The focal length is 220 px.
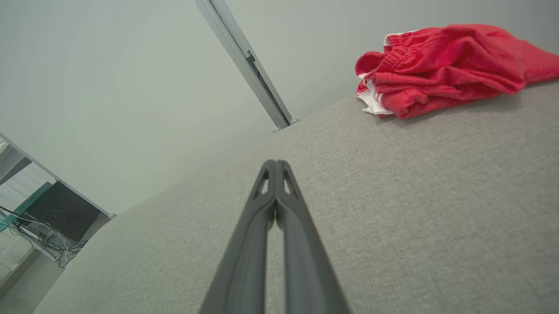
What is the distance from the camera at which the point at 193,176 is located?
507mm

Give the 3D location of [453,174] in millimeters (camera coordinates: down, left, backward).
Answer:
(19, -155, -186)

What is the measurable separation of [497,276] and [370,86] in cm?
27.8

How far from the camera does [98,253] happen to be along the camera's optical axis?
1.474 feet

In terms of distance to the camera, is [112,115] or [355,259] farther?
[112,115]

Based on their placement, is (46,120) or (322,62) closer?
(322,62)

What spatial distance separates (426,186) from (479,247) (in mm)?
61

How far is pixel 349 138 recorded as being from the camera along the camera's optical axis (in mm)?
293

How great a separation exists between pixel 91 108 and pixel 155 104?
0.777 ft

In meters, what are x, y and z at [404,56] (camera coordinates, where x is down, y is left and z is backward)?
(-0.111, -0.143, -0.241)

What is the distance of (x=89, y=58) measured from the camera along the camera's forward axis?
639 millimetres

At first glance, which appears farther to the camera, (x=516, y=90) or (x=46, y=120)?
(x=46, y=120)

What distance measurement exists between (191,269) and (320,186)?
0.185m

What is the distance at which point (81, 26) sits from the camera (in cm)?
58.9

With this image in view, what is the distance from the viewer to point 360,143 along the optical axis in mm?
276

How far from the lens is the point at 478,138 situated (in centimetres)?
19.8
